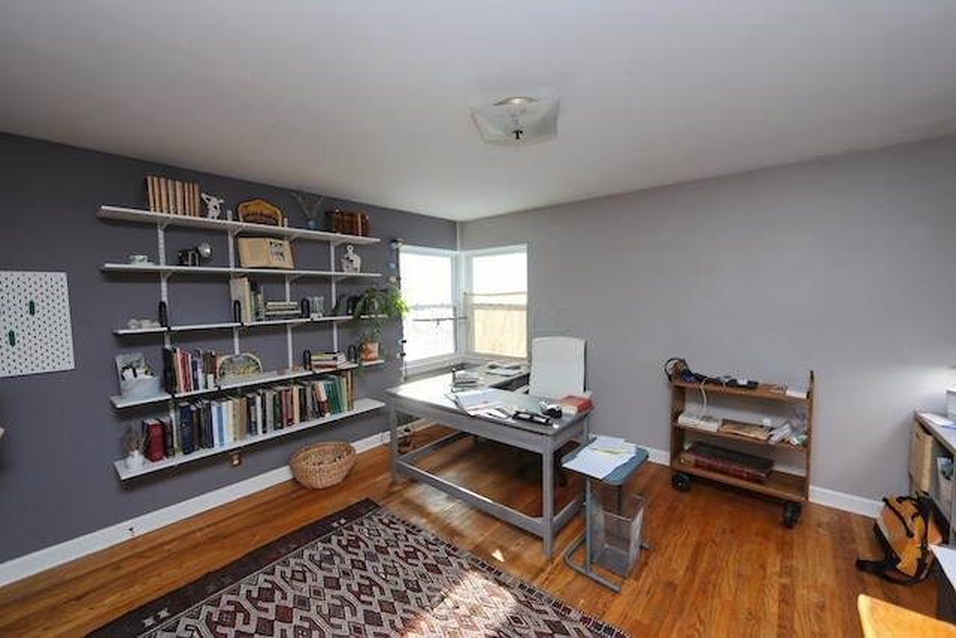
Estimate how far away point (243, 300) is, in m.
2.72
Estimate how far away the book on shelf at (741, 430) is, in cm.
263.3
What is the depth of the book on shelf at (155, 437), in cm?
234.8
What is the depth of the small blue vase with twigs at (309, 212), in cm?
317.0
